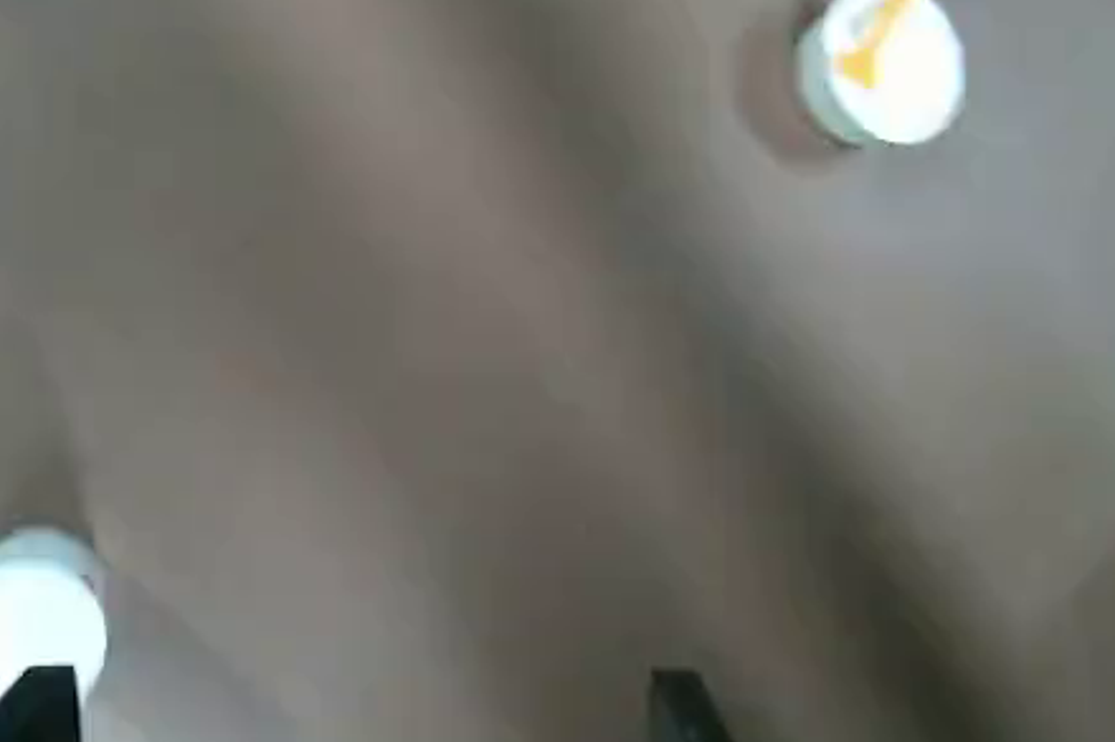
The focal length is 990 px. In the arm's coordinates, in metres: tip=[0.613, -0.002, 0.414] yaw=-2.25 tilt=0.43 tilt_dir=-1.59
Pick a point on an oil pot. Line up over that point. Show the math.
Oil pot: at (21, 616)
Going straight down, the gripper lands at: (161, 550)
Gap right in the picture: about -0.064 m
Gap up in the picture: about -0.017 m
Picture right, in the arm's axes = (cos(yaw), sin(yaw)) = (cos(-2.25), sin(-2.25)) = (-0.628, -0.778)
Picture up, in the arm's axes = (-sin(yaw), cos(yaw)) = (0.778, -0.628)
Move = gap right * picture right + gap up * picture up = -0.064 * (-0.628, -0.778) + (-0.017) * (0.778, -0.628) = (0.027, 0.060) m
New position = tip + move = (0.613, -0.002) + (0.027, 0.060) = (0.640, 0.058) m
Length of the move = sqrt(0.027^2 + 0.060^2) = 0.066 m
Lined up to begin with (within 0.02 m)? 0.066 >= 0.02, so no
